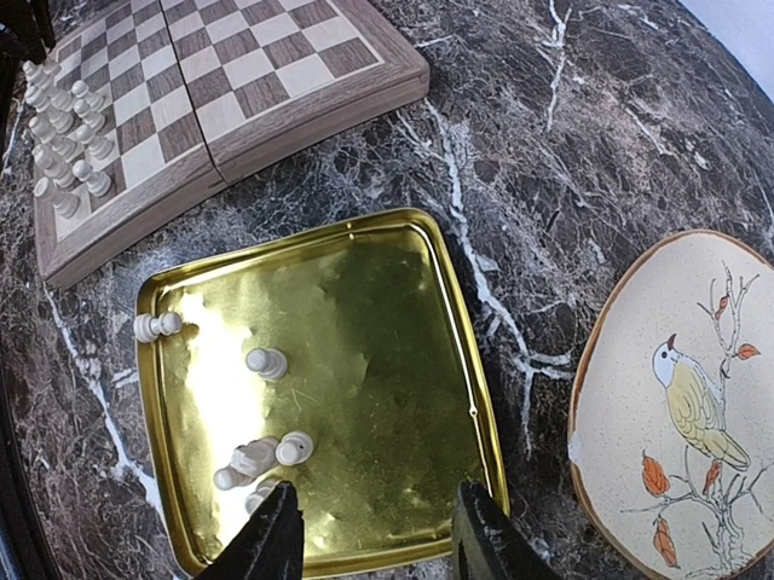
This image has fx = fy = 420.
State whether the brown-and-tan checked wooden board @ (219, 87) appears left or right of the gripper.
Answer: left
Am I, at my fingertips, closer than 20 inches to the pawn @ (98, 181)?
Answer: yes
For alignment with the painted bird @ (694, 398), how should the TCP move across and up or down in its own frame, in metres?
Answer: right: 0.175 metres, down: 0.043 metres
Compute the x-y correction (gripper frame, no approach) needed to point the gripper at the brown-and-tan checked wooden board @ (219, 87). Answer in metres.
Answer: left: 0.103 metres, up: 0.106 metres
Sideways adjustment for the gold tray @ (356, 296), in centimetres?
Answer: left: 1.1 centimetres
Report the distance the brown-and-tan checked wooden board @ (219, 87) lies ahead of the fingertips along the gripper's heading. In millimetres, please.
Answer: 207 millimetres
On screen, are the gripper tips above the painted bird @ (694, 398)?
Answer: no
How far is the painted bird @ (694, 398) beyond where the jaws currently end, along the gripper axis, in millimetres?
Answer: 73 millimetres
